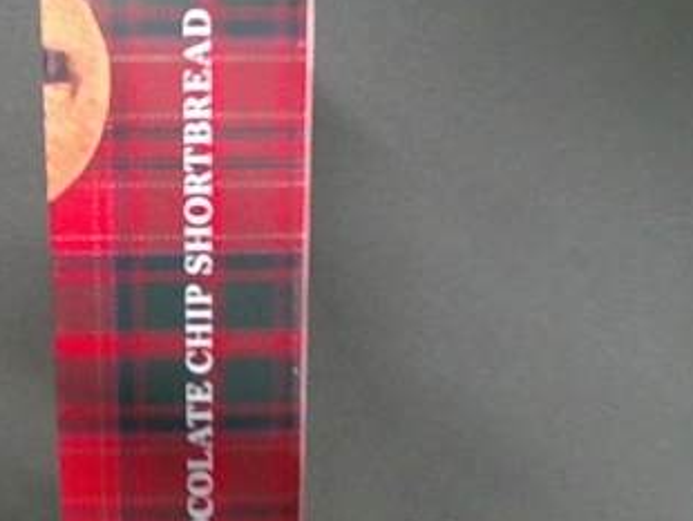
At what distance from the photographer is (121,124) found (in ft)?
0.41

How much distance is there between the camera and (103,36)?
0.12 metres

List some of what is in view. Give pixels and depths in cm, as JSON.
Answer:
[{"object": "long narrow plaid carton", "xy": [175, 354], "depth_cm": 13.4}]

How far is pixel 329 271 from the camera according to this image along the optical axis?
227 millimetres

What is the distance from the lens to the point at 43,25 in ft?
0.39

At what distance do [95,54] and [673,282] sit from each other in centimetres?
17.8

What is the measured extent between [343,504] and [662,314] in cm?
10.0

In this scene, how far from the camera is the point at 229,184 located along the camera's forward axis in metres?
0.13

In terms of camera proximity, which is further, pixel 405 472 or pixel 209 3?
pixel 405 472

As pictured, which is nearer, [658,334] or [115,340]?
[115,340]

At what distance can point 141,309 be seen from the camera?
13.1 centimetres

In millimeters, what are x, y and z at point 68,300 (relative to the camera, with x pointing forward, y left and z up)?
(129, 43, -6)

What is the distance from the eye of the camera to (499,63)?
0.740 ft

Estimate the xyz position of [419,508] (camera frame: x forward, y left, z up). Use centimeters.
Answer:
(24.4, -1.9, -6.8)

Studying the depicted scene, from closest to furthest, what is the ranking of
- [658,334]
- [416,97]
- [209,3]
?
[209,3] → [416,97] → [658,334]

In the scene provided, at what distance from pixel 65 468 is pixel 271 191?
5.5cm

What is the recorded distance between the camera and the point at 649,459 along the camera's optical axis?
254mm
